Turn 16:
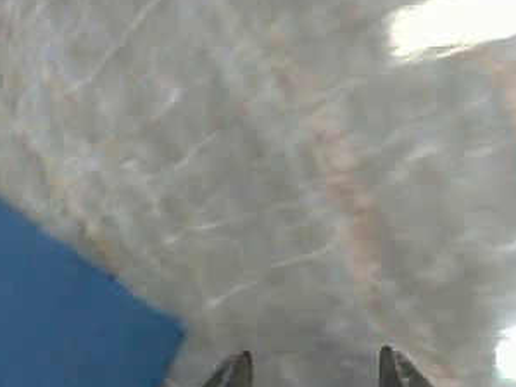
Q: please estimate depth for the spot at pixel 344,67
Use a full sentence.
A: The camera is separated from the spot at pixel 344,67 by 15.8 cm.
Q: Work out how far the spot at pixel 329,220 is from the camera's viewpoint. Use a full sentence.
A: The z-distance from the camera to the spot at pixel 329,220 is 15.9 cm.
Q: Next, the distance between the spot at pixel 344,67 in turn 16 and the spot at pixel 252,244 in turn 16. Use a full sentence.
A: The distance separating the spot at pixel 344,67 in turn 16 and the spot at pixel 252,244 in turn 16 is roughly 4.6 cm.
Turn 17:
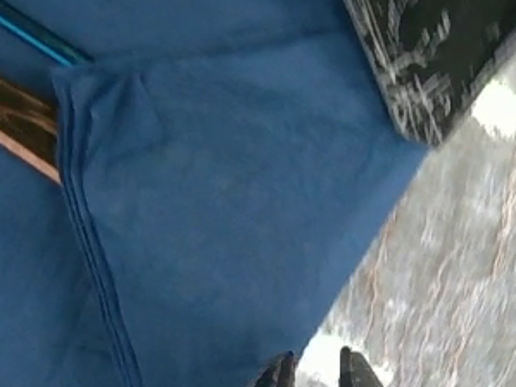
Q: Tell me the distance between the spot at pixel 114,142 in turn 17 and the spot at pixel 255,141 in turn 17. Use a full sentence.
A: The spot at pixel 114,142 in turn 17 and the spot at pixel 255,141 in turn 17 sit about 3.4 cm from each other.
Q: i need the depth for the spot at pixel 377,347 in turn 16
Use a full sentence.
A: The spot at pixel 377,347 in turn 16 lies at roughly 15.6 cm from the camera.
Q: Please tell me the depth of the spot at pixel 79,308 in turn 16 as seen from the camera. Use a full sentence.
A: The camera is separated from the spot at pixel 79,308 in turn 16 by 17.2 cm.
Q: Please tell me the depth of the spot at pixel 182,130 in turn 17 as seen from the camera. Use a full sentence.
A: The camera sees the spot at pixel 182,130 in turn 17 at a depth of 16.7 cm.
